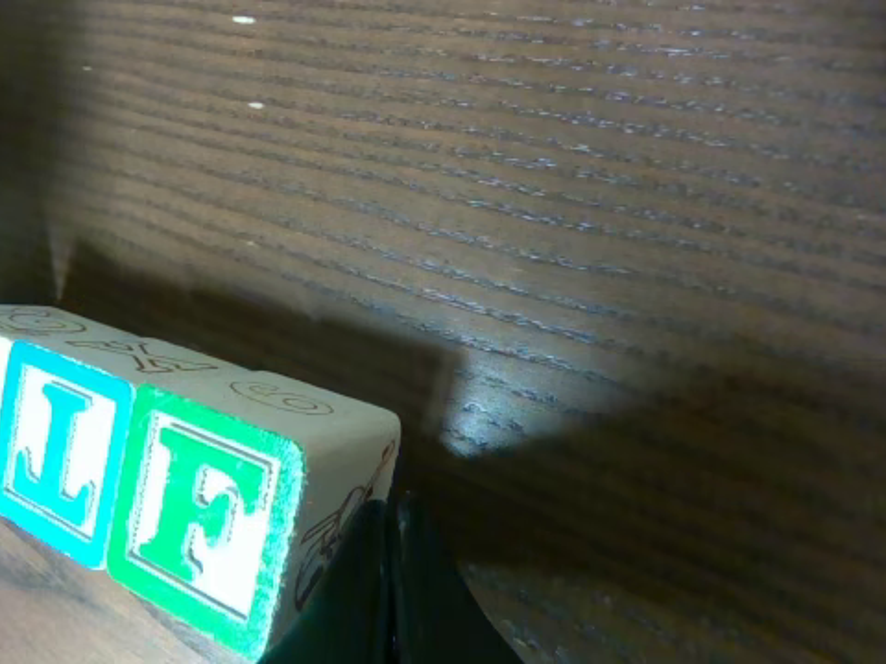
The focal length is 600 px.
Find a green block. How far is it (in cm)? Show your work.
Position in the image: (209, 486)
Opposite edges: (181, 617), (225, 415)
Size in pixels = sqrt((225 - 181)^2 + (617 - 415)^2) = 207 px
Real size: about 2.8 cm
Depth = focal length * real size / size in pixels = 600 * 2.8 / 207 = 8.1 cm
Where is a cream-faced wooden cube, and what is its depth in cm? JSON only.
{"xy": [259, 452], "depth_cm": 7.6}
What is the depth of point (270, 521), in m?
0.075
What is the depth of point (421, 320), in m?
0.098
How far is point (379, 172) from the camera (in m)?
0.102
